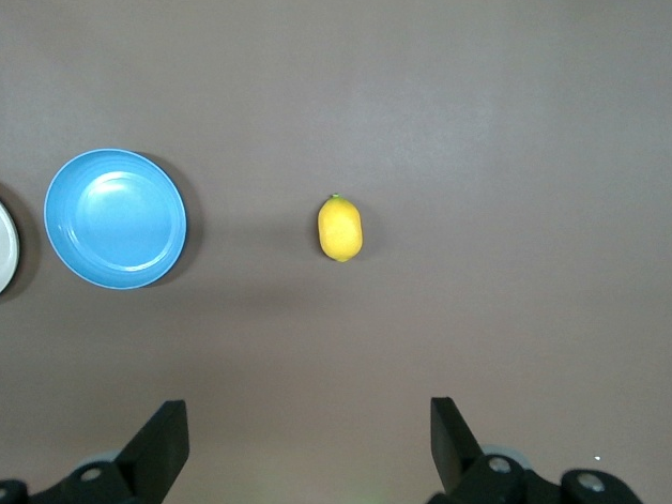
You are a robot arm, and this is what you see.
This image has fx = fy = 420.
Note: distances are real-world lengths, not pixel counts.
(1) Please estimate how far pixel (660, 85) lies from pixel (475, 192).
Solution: roughly 0.286 m
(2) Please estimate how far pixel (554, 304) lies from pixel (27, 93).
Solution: roughly 0.816 m
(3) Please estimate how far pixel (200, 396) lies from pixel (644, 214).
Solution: roughly 0.722 m
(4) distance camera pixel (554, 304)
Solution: roughly 0.620 m
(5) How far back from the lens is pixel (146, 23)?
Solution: roughly 0.554 m
